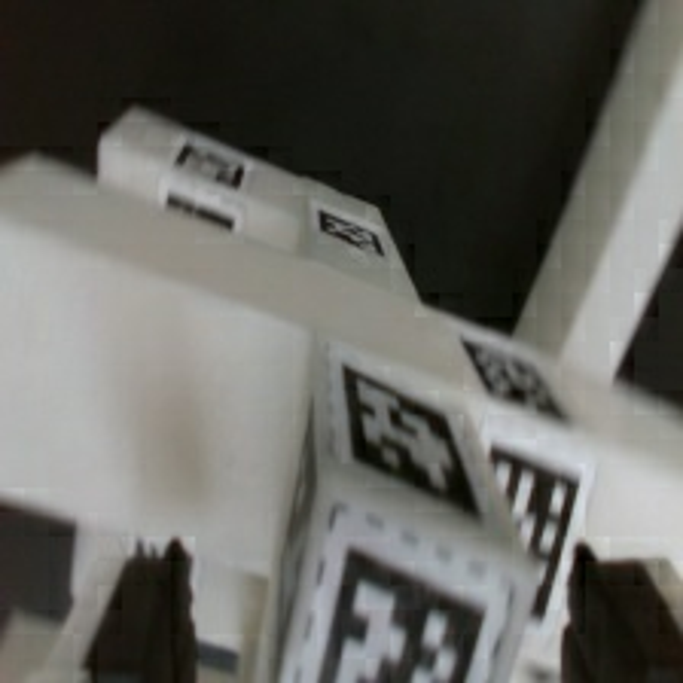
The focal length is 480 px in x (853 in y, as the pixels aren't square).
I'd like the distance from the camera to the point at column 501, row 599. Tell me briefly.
6.4 centimeters.
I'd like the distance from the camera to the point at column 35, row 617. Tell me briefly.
20.7 centimeters.
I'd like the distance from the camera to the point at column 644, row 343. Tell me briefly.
20.4 centimeters.
